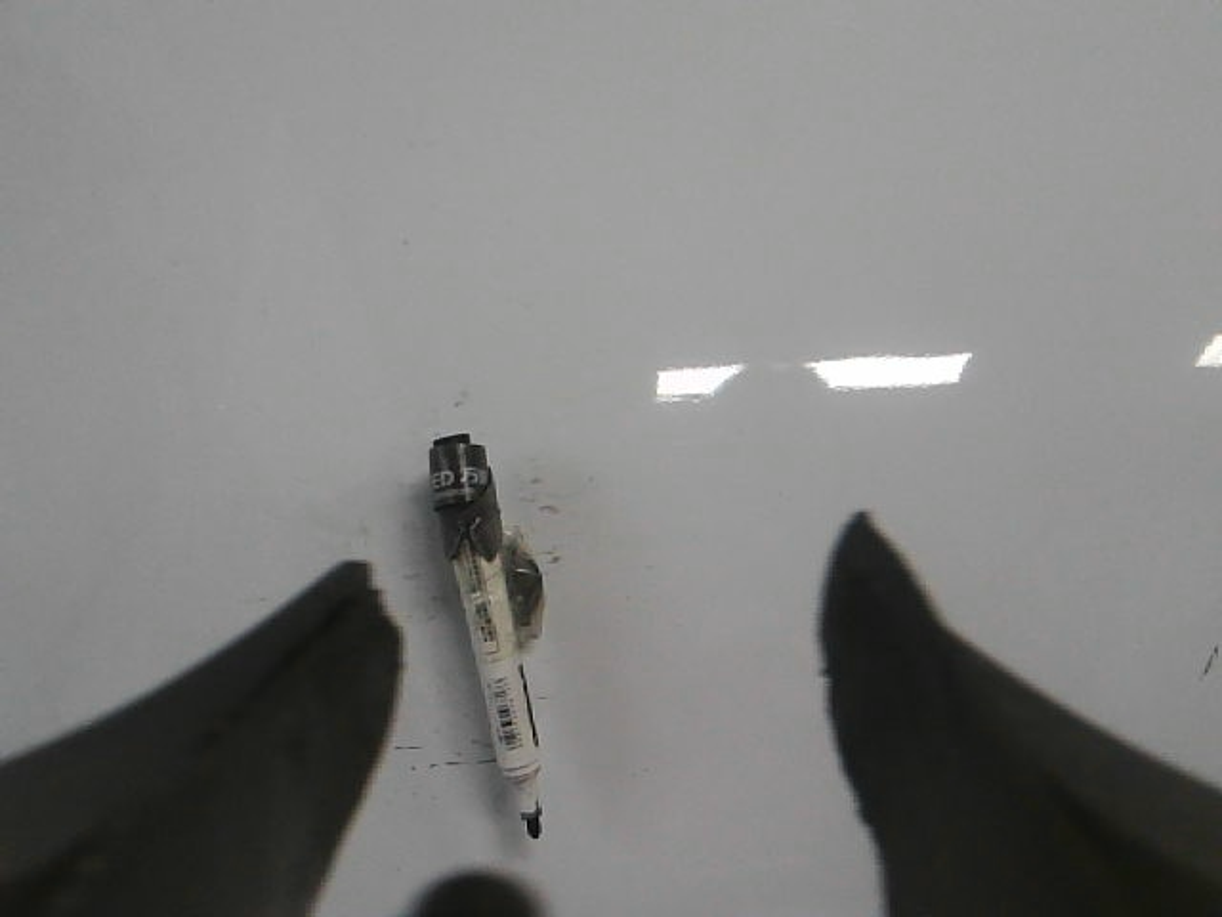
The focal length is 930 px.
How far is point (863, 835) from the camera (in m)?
0.343
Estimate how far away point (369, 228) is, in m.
0.340
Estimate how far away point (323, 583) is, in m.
0.106
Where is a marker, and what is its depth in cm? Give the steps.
Location: (499, 574)
Edge pixels: (460, 435), (540, 754)
Apparent size = sqrt((540 - 460)^2 + (754 - 435)^2) = 329 px
Physical size ≈ 11.2 cm
Distance = focal length * physical size / apparent size = 930 * 11.2 / 329 = 31.7 cm
